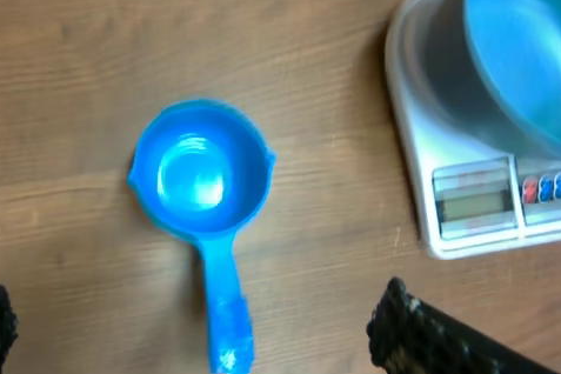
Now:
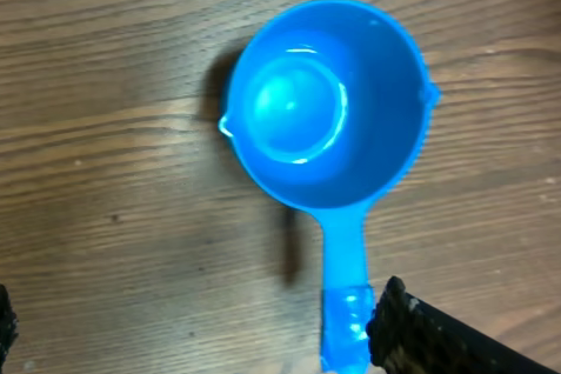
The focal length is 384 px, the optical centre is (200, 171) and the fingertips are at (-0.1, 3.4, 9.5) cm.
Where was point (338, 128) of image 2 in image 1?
[223, 187]
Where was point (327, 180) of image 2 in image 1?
[211, 217]
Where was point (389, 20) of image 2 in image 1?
[241, 111]
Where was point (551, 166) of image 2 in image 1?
[395, 217]
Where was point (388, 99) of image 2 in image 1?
[251, 162]
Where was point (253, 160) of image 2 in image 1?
[154, 202]
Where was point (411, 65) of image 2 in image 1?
[257, 137]
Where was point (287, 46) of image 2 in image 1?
[181, 133]
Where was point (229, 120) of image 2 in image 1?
[135, 173]
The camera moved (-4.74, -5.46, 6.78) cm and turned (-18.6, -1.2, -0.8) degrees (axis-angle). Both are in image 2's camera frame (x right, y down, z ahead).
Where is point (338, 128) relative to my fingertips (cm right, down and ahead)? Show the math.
Same point in image 1: (223, 187)
Lens distortion: small
Without the rotation = (223, 187) rotated by (18.6, 1.2, 0.8) degrees = (233, 60)
Disparity in x = 233 - 338 = -105 px
Pixels from centre = 233 - 200 = 33 px
Depth = (focal length * move right - pixels from centre * move ahead) / disparity = (384 * (-4.74) - 33 * 6.78) / (-105) = (-1820.16 - 223.74) / (-105) = -2043.9 / (-105) = 19.5 cm
Right of the camera = (x - centre x) * depth / focal length = (338 - 200) * 19.5 / 384 = 7.0 cm
Down from the camera = (y - centre y) * depth / focal length = (128 - 171) * 19.5 / 384 = -2.2 cm
Offset = (right, down, depth) - fingertips = (7.0, -2.2, 19.5) - (-0.1, 3.4, 9.5) = (7.1, -5.6, 10.0) cm
Would closing now pinch that exact spot? no
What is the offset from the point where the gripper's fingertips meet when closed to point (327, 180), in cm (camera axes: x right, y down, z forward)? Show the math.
Same point in image 1: (211, 217)
Lens distortion: small
Without the rotation = (211, 217) rotated by (18.6, 1.2, 0.8) degrees = (220, 91)
Disparity in x = 220 - 327 = -107 px
Pixels from centre = 220 - 200 = 20 px
Depth = (focal length * move right - pixels from centre * move ahead) / disparity = (384 * (-4.74) - 20 * 6.78) / (-107) = (-1820.16 - 135.6) / (-107) = -1955.76 / (-107) = 18.3 cm
Right of the camera = (x - centre x) * depth / focal length = (327 - 200) * 18.3 / 384 = 6.1 cm
Down from the camera = (y - centre y) * depth / focal length = (180 - 171) * 18.3 / 384 = 0.4 cm
Offset = (right, down, depth) - fingertips = (6.1, 0.4, 18.3) - (-0.1, 3.4, 9.5) = (6.2, -3.0, 8.8) cm
Would closing now pinch that exact spot? no
